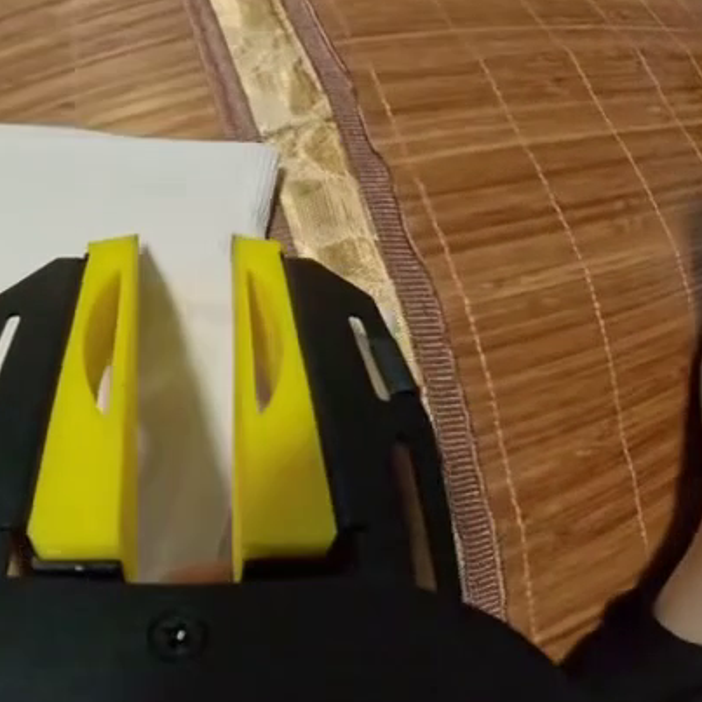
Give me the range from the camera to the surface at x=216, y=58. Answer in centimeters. ~26.5 centimeters
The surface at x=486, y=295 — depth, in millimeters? ~247 millimeters
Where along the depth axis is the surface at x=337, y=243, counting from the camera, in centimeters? ~24.3 centimeters
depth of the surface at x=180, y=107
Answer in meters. ~0.252 meters
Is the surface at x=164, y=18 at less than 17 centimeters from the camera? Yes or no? no
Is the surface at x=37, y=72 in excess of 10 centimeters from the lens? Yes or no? yes
